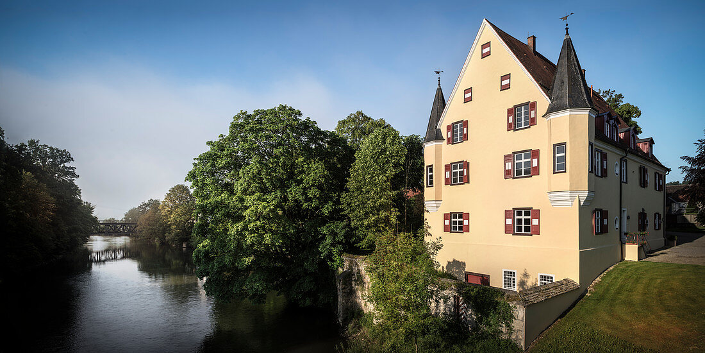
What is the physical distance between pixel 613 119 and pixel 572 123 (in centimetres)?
624

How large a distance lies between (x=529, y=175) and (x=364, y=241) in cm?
1093

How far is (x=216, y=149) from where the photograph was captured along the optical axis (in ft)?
80.1

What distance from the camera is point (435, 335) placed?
15289 mm

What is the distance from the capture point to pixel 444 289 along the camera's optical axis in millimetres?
16453

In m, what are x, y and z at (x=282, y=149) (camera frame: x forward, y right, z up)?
(23.83, -4.89, 1.85)

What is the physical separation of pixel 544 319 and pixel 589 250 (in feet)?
19.5

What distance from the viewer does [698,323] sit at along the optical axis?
1278 cm

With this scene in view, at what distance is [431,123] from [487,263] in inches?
421

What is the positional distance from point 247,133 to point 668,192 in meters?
67.7

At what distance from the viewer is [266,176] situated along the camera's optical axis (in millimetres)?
22844

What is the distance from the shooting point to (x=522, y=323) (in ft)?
43.3

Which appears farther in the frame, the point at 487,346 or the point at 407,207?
the point at 407,207

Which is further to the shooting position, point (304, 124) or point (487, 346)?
point (304, 124)

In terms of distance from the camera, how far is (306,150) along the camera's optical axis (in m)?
25.7

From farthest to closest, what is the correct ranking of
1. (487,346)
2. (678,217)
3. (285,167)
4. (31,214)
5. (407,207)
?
(678,217) > (31,214) > (407,207) > (285,167) > (487,346)

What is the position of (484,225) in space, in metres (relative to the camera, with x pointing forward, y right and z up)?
(21.36, 8.27, -3.06)

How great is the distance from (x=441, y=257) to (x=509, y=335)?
10.4 m

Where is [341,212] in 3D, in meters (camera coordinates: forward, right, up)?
(25.80, -0.85, -2.73)

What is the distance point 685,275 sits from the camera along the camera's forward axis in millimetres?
17156

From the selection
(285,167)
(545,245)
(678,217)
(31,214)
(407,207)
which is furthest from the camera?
(678,217)

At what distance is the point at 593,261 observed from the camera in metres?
18.1

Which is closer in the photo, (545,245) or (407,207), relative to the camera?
(545,245)
